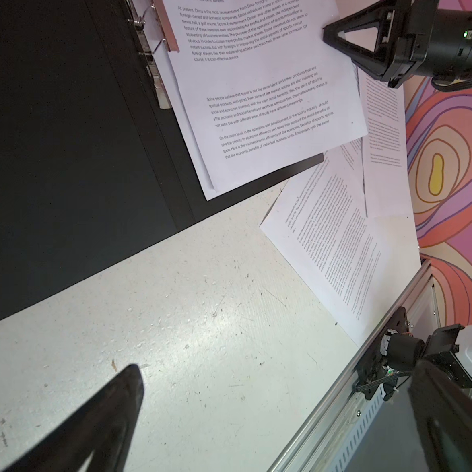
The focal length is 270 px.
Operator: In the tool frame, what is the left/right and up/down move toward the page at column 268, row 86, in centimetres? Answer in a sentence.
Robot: It's 0.3 centimetres to the left and 8.4 centimetres up in the gripper's frame.
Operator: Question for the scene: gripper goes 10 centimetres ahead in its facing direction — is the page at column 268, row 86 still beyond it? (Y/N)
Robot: Y
